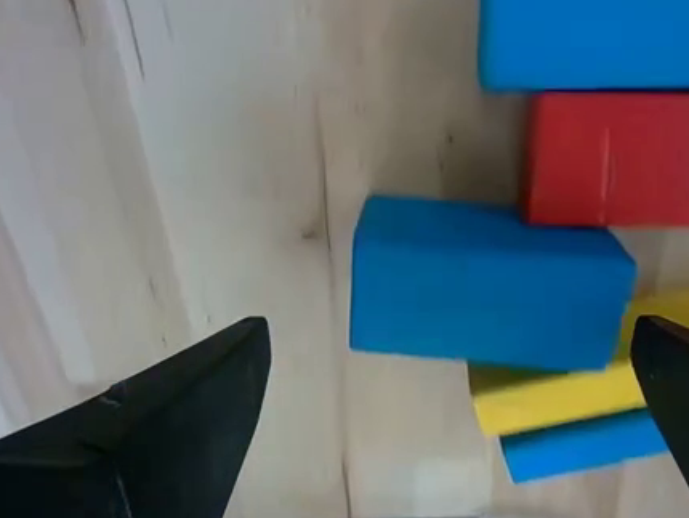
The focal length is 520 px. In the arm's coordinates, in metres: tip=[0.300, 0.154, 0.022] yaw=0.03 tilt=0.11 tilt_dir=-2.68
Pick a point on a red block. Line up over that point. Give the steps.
Red block: pixel (649, 159)
Spot straight below the gripper: (465, 326)
Gap right in the picture: about 0.038 m
Gap up in the picture: about 0.035 m
Picture right, in the arm's axes = (cos(yaw), sin(yaw)) = (cos(0.03), sin(0.03)) = (1.000, 0.030)
Picture up, in the arm's axes = (-sin(yaw), cos(yaw)) = (-0.030, 1.000)
Move = gap right * picture right + gap up * picture up = 0.038 * (1.000, 0.030) + 0.035 * (-0.030, 1.000) = (0.037, 0.036) m
Goal = tip + move = (0.300, 0.154) + (0.037, 0.036) = (0.337, 0.190) m
Length of the move = sqrt(0.037^2 + 0.036^2) = 0.052 m
Lined up to begin with (within 0.02 m)? 0.052 >= 0.02, so no
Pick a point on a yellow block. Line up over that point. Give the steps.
Yellow block: pixel (524, 400)
Spot straight below the gripper: (465, 326)
Gap right in the picture: about 0.015 m
Gap up in the picture: about -0.023 m
Picture right, in the arm's axes = (cos(yaw), sin(yaw)) = (cos(0.03), sin(0.03)) = (1.000, 0.030)
Picture up, in the arm's axes = (-sin(yaw), cos(yaw)) = (-0.030, 1.000)
Move = gap right * picture right + gap up * picture up = 0.015 * (1.000, 0.030) + (-0.023) * (-0.030, 1.000) = (0.016, -0.023) m
Goal = tip + move = (0.300, 0.154) + (0.016, -0.023) = (0.316, 0.131) m
Length of the move = sqrt(0.016^2 + (-0.023)^2) = 0.028 m
Lined up to begin with (within 0.02 m)? 0.028 >= 0.02, so no
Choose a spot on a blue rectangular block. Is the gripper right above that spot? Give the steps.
Blue rectangular block: pixel (593, 443)
Spot straight below the gripper: (465, 326)
Gap right in the picture: about 0.034 m
Gap up in the picture: about -0.036 m
Picture right, in the arm's axes = (cos(yaw), sin(yaw)) = (cos(0.03), sin(0.03)) = (1.000, 0.030)
Picture up, in the arm's axes = (-sin(yaw), cos(yaw)) = (-0.030, 1.000)
Move = gap right * picture right + gap up * picture up = 0.034 * (1.000, 0.030) + (-0.036) * (-0.030, 1.000) = (0.035, -0.035) m
Goal = tip + move = (0.300, 0.154) + (0.035, -0.035) = (0.335, 0.119) m
Length of the move = sqrt(0.035^2 + (-0.035)^2) = 0.049 m
Lined up (within 0.02 m)? 0.049 >= 0.02, so no
